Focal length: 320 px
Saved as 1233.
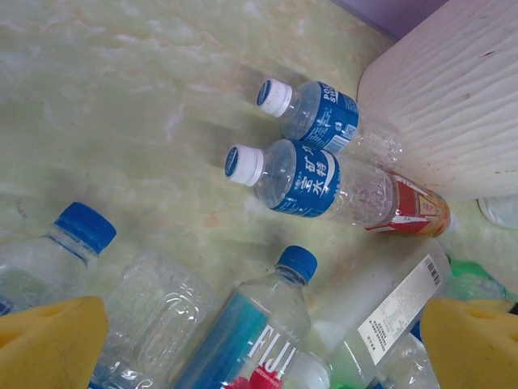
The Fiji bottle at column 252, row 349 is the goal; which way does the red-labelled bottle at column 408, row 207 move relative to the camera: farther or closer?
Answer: closer
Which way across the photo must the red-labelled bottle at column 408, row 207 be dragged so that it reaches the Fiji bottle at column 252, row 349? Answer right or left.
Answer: left
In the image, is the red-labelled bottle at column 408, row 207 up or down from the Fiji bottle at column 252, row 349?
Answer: up
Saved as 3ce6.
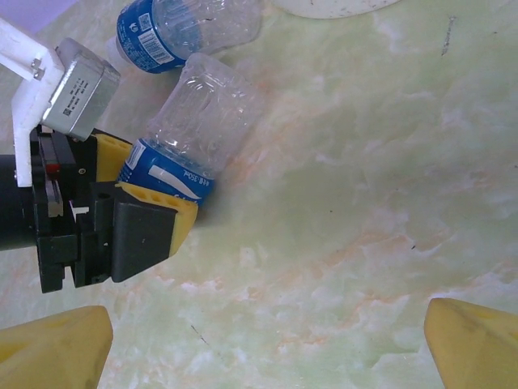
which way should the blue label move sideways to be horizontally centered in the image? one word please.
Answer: right
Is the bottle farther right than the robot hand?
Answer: no
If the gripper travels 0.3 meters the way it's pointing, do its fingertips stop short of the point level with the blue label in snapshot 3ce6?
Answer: no
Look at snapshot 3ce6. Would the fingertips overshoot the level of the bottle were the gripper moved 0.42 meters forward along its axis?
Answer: yes
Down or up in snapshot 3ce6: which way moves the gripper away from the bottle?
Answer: down
